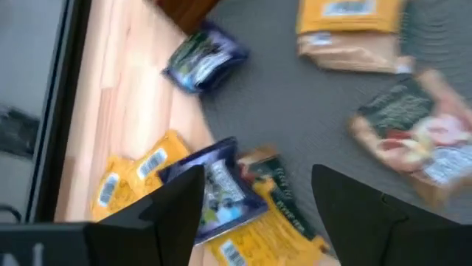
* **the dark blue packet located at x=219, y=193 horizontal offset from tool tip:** Left 2.4 cm
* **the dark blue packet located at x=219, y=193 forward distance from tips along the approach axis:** 5.2 cm
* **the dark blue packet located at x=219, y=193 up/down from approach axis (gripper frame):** Down 4.4 cm
